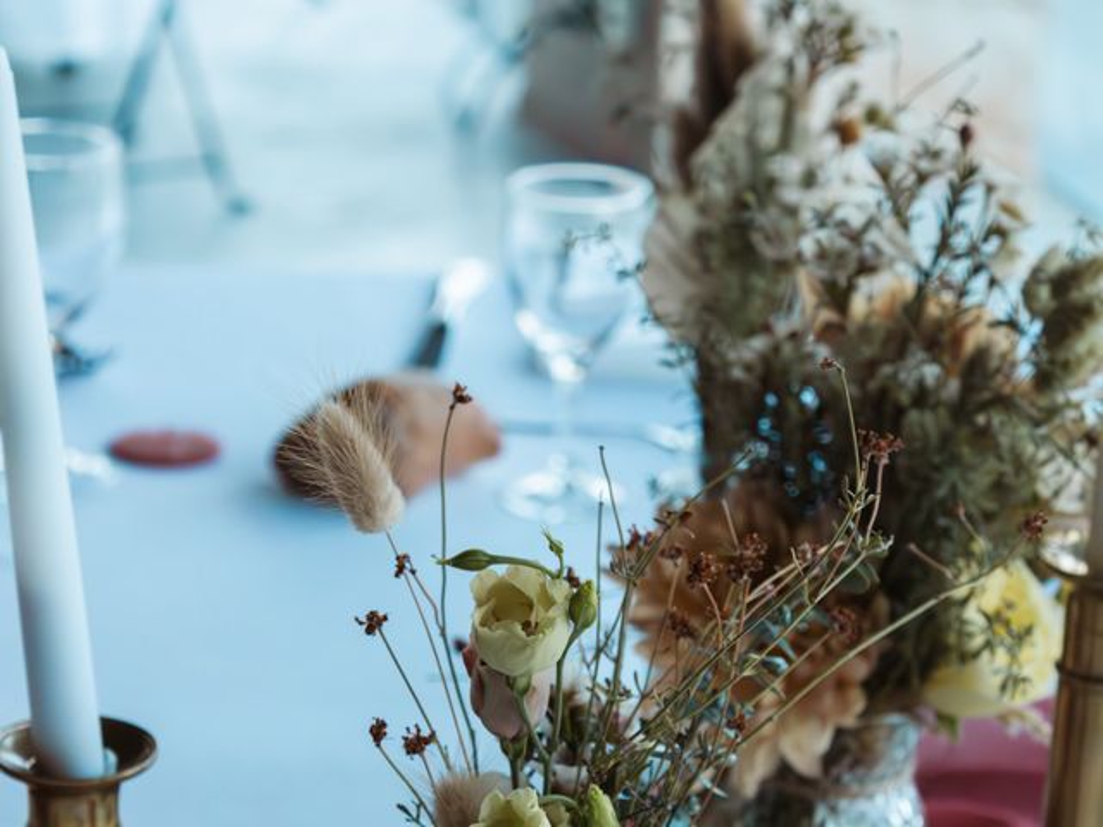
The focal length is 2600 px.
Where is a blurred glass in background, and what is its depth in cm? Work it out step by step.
Pixel: (74, 219)
Opposite edges: (73, 121), (76, 371)
Span in pixels = sqrt((76 - 73)**2 + (371 - 121)**2) = 250 px
Actual span ~ 11.4 cm
Distance from the camera = focal length * actual span / span in pixels = 2600 * 11.4 / 250 = 118.6 cm
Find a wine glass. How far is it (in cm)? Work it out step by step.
Pixel: (569, 298)
Opposite edges: (552, 522), (583, 164)
Span in pixels = sqrt((583 - 552)**2 + (522 - 164)**2) = 359 px
Actual span ~ 16.3 cm
Distance from the camera = focal length * actual span / span in pixels = 2600 * 16.3 / 359 = 118.1 cm
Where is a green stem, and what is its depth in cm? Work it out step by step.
Pixel: (443, 591)
Opposite edges: (450, 405), (478, 771)
Span in pixels = sqrt((478 - 450)**2 + (771 - 405)**2) = 367 px
Actual span ~ 10.6 cm
Distance from the camera = focal length * actual span / span in pixels = 2600 * 10.6 / 367 = 75.1 cm
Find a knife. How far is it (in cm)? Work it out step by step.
Pixel: (448, 307)
Opposite edges: (417, 366), (476, 259)
Span in pixels = sqrt((476 - 417)**2 + (366 - 259)**2) = 122 px
Actual span ~ 6.6 cm
Distance from the camera = focal length * actual span / span in pixels = 2600 * 6.6 / 122 = 140.7 cm
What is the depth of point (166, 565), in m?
1.097
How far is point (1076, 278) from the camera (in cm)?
89.3
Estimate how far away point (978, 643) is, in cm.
91.6
